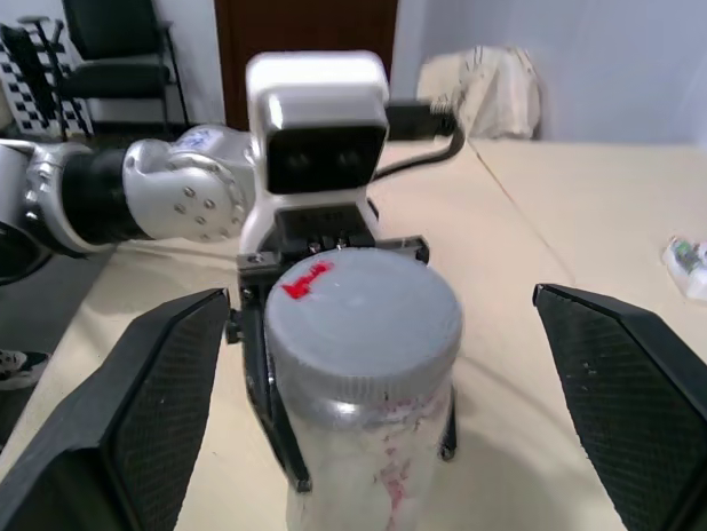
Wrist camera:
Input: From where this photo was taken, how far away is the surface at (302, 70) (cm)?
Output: 14.2 cm
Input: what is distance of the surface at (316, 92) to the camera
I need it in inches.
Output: 5.5 in
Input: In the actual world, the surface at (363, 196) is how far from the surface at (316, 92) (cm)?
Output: 5.9 cm
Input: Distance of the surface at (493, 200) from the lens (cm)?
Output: 53.1 cm
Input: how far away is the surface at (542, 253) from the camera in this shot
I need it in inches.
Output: 17.7 in
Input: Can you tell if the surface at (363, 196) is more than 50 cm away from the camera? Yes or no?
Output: no
